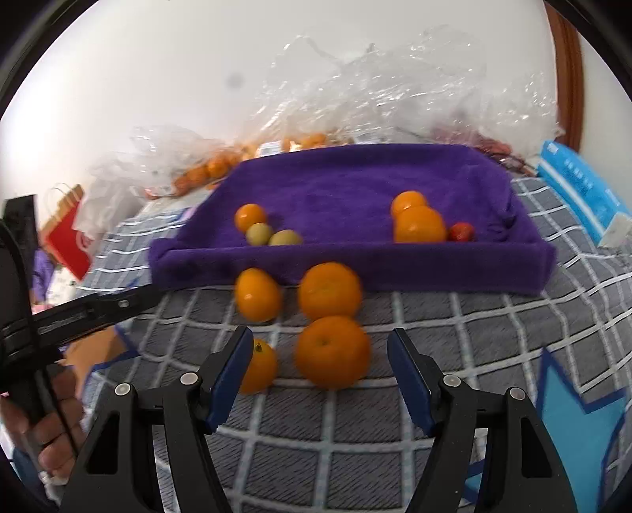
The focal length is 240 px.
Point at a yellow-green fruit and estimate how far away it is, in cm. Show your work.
Location: (284, 237)
Endpoints: (271, 237), (300, 236)
Apparent size = √((300 − 271)² + (237 − 236)²) = 29 px
Physical size ≈ 2.4 cm
Depth = focal length × physical size ÷ apparent size = 240 × 2.4 ÷ 29 = 19.9 cm
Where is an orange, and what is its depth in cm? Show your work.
Location: (332, 351)
Endpoints: (294, 352), (370, 352)
Apparent size = 370 − 294 = 76 px
Physical size ≈ 4.0 cm
Depth = focal length × physical size ÷ apparent size = 240 × 4.0 ÷ 76 = 12.6 cm
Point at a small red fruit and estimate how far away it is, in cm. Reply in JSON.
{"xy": [461, 232], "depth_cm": 16.4}
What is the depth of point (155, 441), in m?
0.10
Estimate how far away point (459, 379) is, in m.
0.07
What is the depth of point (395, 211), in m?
0.19
